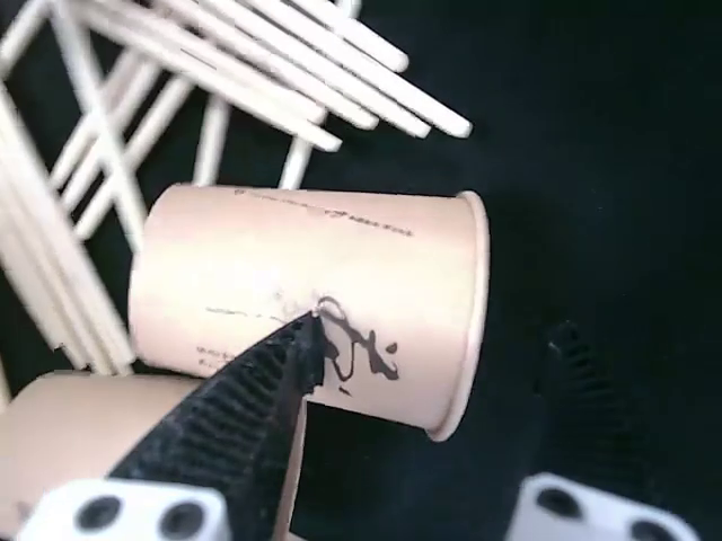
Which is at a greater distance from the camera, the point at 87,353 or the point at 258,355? point at 87,353
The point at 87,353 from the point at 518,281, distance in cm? 16.5
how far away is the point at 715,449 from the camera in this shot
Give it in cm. 21.2
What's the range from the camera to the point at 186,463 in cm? 8.6
